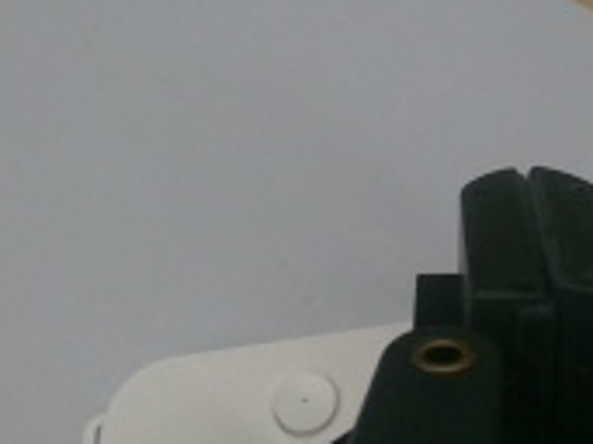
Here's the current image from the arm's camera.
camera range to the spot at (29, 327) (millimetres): 232
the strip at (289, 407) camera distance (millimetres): 177
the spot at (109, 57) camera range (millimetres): 285
